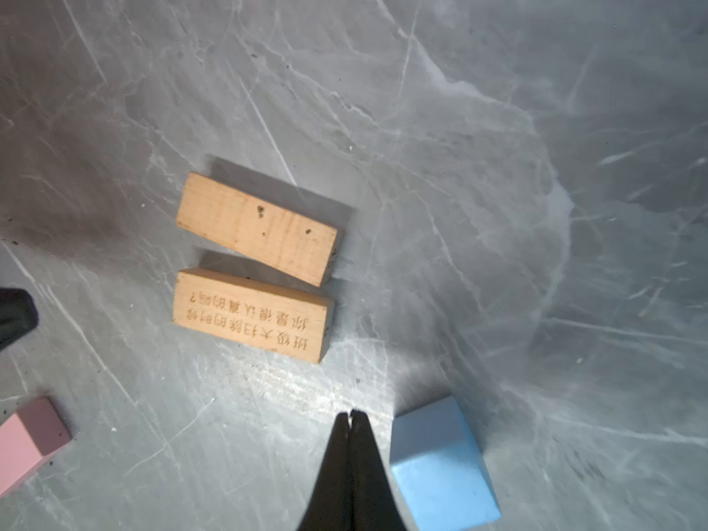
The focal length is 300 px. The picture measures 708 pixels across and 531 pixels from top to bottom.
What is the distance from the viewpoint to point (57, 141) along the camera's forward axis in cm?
16.5

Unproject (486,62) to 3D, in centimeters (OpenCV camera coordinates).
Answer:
(5.5, -7.9, 12.2)

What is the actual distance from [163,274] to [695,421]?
24.4 cm

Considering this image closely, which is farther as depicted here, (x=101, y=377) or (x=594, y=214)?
(x=101, y=377)

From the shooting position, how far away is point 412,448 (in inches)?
4.51

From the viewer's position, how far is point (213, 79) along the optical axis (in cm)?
14.4

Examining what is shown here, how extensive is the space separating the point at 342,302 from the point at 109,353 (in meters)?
0.140

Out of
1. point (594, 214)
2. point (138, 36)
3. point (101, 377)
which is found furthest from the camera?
point (101, 377)

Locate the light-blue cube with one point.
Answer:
[440, 463]

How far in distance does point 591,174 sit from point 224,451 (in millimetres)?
211

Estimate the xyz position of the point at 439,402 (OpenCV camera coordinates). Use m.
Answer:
(0.037, 0.056, 0.133)

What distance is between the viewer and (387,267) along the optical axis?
0.136 metres

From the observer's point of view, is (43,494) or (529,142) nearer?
(529,142)

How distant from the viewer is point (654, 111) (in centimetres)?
11.2

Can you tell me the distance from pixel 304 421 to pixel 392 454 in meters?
0.052

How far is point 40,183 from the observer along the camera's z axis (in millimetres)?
169

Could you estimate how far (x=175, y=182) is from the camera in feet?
0.501

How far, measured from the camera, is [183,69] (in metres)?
0.147
